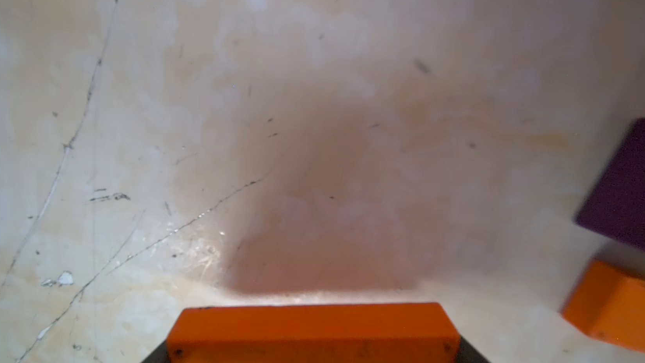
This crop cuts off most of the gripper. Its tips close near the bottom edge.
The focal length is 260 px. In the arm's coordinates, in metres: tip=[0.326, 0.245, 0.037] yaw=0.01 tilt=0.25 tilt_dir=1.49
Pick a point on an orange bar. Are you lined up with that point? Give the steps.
Orange bar: pixel (312, 355)
Spot straight below the gripper: (301, 352)
Error right in the image ≈ 0.003 m
Error up in the image ≈ 0.007 m
Image right, in the arm's axes = (cos(yaw), sin(yaw)) = (cos(0.01), sin(0.01)) = (1.000, 0.010)
Image up, in the arm's axes = (-sin(yaw), cos(yaw)) = (-0.010, 1.000)
Move = error right × image right + error up × image up = 0.003 × (1.000, 0.010) + 0.007 × (-0.010, 1.000) = (0.003, 0.007) m
Goal = tip + move = (0.326, 0.245) + (0.003, 0.007) = (0.329, 0.252) m
Length of the move = √(0.003² + 0.007²) = 0.008 m
Lined up (within 0.02 m)? 0.008 < 0.02, so yes
